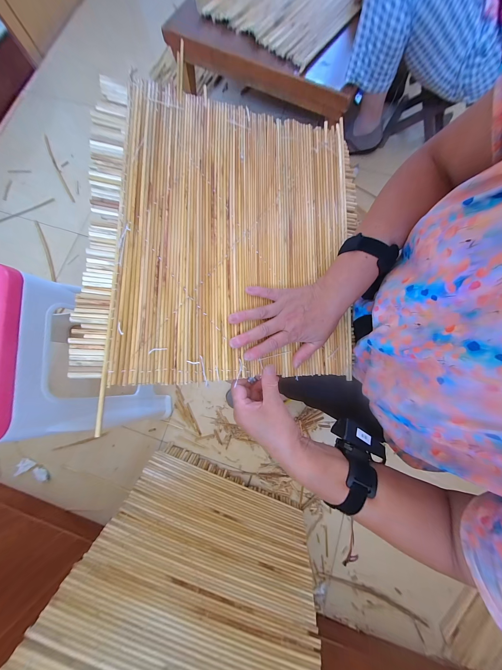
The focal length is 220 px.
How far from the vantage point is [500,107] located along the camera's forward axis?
18.5 cm

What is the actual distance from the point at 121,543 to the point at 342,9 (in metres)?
1.580

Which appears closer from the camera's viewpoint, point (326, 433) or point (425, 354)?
point (425, 354)

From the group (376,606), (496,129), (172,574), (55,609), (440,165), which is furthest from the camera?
(376,606)

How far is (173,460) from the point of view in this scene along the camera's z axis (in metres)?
0.621

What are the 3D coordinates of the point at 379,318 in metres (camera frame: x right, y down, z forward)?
(0.176, -0.023, 0.298)

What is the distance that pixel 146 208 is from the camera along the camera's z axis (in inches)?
11.47

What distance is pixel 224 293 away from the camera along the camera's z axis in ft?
1.009

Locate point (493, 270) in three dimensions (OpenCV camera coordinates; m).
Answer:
(0.190, -0.050, 0.171)

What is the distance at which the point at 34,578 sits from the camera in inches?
17.91

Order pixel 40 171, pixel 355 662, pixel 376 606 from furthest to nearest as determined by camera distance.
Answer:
pixel 40 171
pixel 376 606
pixel 355 662

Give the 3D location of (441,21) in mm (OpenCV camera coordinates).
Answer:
(470, -771, 537)

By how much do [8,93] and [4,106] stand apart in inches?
2.38

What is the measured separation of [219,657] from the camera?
0.345 metres

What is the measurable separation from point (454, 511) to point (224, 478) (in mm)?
522

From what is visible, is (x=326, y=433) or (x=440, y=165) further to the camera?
(x=326, y=433)

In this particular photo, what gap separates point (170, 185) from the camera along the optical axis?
30.6cm

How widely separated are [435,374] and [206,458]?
649mm

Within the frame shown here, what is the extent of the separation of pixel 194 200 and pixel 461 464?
439 millimetres

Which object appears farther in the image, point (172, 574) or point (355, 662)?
point (355, 662)

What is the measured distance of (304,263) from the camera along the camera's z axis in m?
0.353

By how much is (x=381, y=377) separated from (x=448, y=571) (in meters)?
0.212

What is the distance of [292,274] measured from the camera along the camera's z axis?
342 millimetres
